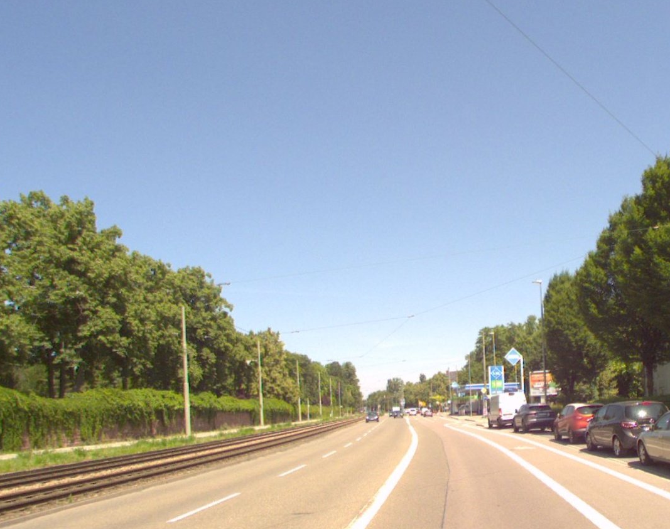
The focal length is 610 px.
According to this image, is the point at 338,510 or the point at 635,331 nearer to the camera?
the point at 338,510

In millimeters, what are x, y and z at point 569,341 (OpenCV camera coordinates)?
(14041, 4311, 34661)

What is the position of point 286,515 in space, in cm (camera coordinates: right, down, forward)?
(-72, 357, 862)

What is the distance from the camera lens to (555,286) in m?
41.6

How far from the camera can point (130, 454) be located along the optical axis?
27.8m

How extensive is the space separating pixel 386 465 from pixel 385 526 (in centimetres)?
869

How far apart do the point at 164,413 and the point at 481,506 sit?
40257mm

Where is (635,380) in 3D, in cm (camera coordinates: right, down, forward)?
(3294, 1190, 6141)

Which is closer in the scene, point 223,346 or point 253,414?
point 223,346

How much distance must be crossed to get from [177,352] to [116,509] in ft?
150

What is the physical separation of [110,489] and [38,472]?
6.79 m

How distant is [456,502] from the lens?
9022 mm

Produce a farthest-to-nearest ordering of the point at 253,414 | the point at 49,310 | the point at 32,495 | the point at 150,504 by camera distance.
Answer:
the point at 253,414 → the point at 49,310 → the point at 32,495 → the point at 150,504

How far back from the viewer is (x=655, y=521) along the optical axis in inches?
278

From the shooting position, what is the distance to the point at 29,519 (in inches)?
402

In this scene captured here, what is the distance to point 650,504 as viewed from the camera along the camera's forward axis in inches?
325

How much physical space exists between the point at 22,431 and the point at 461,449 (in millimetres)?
22849

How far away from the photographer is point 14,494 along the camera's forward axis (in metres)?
14.4

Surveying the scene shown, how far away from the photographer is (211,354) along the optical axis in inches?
2578

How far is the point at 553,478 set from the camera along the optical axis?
38.7ft

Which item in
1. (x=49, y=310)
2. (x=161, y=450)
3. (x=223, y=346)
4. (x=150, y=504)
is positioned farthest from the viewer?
(x=223, y=346)

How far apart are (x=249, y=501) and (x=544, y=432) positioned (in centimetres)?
2626

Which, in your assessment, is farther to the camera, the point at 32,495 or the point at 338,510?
the point at 32,495
